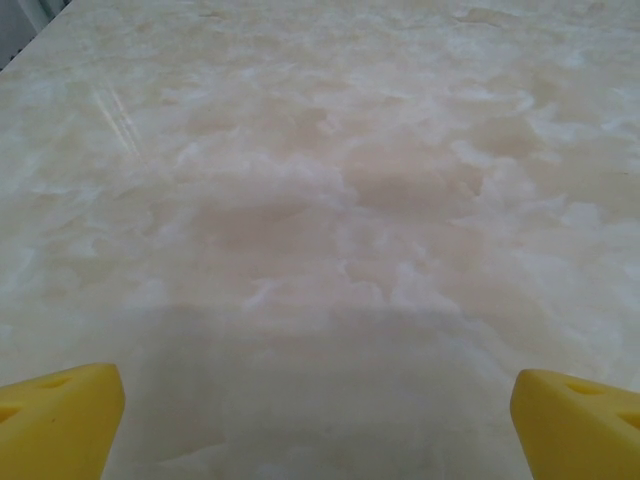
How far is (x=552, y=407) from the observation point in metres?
0.079

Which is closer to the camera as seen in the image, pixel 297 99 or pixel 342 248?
pixel 342 248

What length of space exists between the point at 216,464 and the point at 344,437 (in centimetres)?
4.4

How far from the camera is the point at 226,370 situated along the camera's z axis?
0.149 m

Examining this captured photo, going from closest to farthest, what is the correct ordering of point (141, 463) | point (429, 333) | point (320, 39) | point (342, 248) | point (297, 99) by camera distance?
point (141, 463)
point (429, 333)
point (342, 248)
point (297, 99)
point (320, 39)

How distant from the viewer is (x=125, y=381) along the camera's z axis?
148 mm

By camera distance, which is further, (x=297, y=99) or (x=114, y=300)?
(x=297, y=99)

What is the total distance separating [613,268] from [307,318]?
0.432 feet

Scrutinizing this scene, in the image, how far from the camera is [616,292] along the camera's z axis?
15.9 centimetres

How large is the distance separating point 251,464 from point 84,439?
0.211 feet

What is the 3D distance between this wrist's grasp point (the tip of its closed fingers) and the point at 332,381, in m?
0.054

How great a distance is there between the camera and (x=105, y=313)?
0.167 m

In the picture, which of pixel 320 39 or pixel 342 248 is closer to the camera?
pixel 342 248

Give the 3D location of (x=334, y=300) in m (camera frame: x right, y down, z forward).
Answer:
(0.009, 0.024, 0.164)

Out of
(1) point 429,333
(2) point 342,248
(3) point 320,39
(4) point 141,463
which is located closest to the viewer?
(4) point 141,463

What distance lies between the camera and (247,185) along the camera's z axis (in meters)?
0.207

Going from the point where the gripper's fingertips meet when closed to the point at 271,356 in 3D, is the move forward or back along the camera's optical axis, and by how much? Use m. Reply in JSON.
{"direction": "forward", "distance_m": 0.057}

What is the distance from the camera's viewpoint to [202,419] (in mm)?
139

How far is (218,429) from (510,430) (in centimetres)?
10.0

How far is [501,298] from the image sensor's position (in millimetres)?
160

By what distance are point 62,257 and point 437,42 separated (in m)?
0.277

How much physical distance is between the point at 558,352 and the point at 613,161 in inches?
4.73

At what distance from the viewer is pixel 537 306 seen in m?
0.157

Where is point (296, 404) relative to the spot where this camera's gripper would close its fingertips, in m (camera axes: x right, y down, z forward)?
(-0.007, 0.023, 0.046)

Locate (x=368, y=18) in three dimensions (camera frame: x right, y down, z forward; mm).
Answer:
(44, -180, 313)

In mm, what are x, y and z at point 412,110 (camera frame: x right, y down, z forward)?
(60, -80, 238)

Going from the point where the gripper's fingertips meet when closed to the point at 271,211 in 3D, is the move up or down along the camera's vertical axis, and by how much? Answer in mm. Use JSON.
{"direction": "up", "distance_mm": 50}
